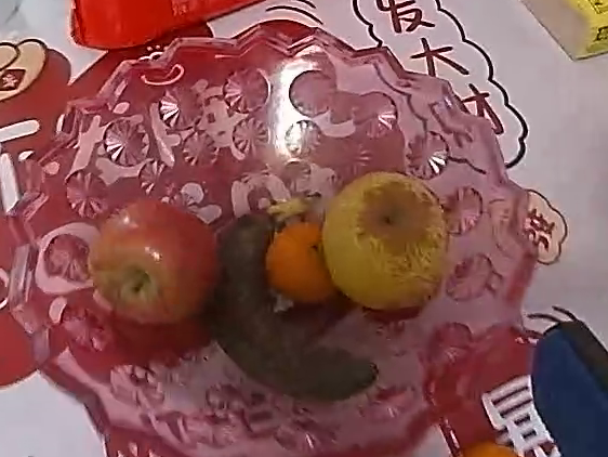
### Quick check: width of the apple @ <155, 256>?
6.4 cm

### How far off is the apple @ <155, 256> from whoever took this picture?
31.3 cm

